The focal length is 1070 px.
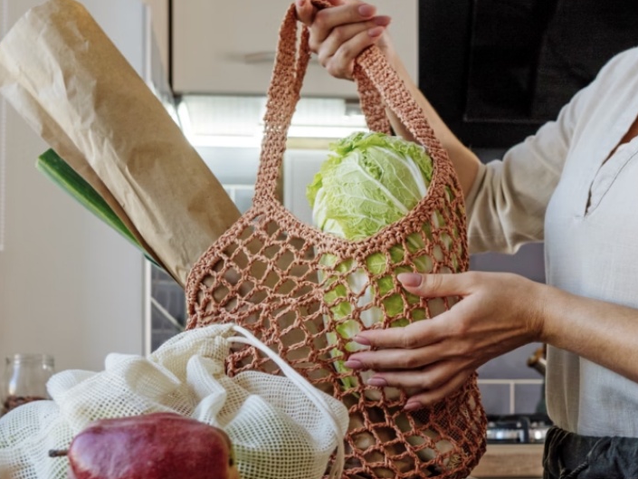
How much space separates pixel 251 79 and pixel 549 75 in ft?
2.04

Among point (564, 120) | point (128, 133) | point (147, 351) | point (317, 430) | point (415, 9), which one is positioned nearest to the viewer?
point (317, 430)

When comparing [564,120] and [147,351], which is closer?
[564,120]

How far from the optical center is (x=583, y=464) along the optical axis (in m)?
0.90

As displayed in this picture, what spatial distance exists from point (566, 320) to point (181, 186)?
315 mm

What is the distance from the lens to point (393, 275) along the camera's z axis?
0.75 meters

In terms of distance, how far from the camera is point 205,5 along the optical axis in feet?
7.28

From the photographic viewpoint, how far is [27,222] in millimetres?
1787

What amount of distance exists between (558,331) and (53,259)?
3.76 ft

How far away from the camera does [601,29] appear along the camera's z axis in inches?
86.8

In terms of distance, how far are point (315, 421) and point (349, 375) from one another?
0.27ft

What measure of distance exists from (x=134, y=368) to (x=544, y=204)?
626 millimetres

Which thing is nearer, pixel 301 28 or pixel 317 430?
pixel 317 430

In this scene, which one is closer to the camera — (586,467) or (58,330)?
(586,467)

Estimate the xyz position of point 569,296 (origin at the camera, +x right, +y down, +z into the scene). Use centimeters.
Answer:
(20, 4, 82)

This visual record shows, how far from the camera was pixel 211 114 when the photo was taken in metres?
2.36

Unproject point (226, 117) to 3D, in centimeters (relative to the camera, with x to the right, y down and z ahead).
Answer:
(-20, -26, 237)

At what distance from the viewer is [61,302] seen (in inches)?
70.0

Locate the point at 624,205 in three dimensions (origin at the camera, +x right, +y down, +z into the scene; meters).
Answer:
(0.26, -0.03, 0.90)

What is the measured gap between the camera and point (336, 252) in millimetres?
747

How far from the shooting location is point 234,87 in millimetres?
2208

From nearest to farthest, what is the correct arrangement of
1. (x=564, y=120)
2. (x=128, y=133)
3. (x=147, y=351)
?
(x=128, y=133), (x=564, y=120), (x=147, y=351)

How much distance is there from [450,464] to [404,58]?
59.6 inches
